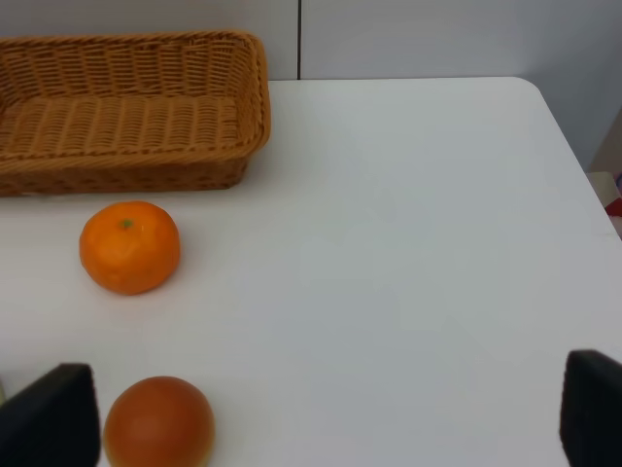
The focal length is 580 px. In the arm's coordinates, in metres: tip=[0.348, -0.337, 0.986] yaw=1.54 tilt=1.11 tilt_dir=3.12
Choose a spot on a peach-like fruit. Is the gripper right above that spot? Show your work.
Peach-like fruit: pixel (157, 423)
Spot straight below the gripper: below the image
Gap right in the image ≈ -0.089 m
Gap up in the image ≈ 0.081 m
Image right, in the arm's axes = (cos(yaw), sin(yaw)) = (cos(1.54), sin(1.54)) = (0.031, 1.000)
Image up, in the arm's axes = (-sin(yaw), cos(yaw)) = (-1.000, 0.031)
Move = gap right × image right + gap up × image up = -0.089 × (0.031, 1.000) + 0.081 × (-1.000, 0.031) = (-0.084, -0.086) m
Goal = tip + move = (0.348, -0.337) + (-0.084, -0.086) = (0.264, -0.423) m
Length of the move = √((-0.084)² + (-0.086)²) = 0.120 m
Lined up (within 0.02 m)? 0.120 ≥ 0.02, so no
